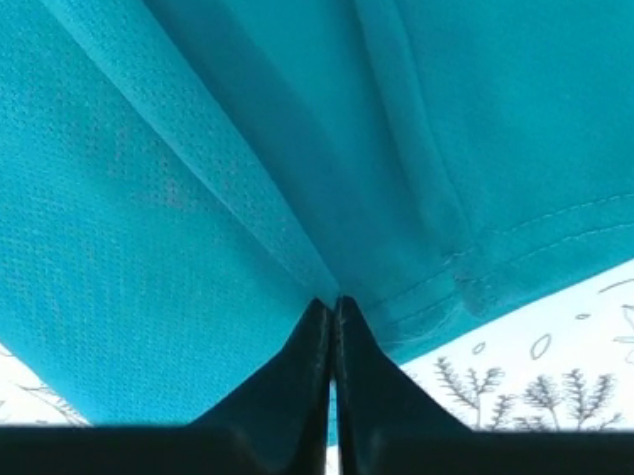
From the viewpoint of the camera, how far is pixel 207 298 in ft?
0.511

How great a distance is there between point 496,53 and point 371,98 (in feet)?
0.087

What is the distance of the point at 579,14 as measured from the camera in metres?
0.125

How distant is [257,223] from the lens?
0.480 ft

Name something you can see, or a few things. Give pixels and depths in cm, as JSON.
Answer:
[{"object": "teal shirt", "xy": [540, 223], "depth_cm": 14.9}]

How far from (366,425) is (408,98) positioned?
0.078 metres

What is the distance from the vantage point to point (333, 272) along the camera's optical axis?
154 millimetres

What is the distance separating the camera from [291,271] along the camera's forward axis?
15.2cm

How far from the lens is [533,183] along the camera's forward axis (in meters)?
0.144

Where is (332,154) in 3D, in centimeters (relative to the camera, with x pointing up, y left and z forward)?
(1.8, -0.3, 14.1)

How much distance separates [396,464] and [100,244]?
0.122 metres

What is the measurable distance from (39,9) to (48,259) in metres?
0.056

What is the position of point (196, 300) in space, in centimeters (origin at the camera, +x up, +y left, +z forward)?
(-1.4, 2.8, 15.6)

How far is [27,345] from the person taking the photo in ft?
0.545

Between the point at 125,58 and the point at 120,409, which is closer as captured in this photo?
the point at 125,58

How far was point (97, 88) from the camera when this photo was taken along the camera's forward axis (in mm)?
131

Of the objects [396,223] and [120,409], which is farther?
[120,409]

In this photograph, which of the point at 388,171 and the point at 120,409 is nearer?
the point at 388,171
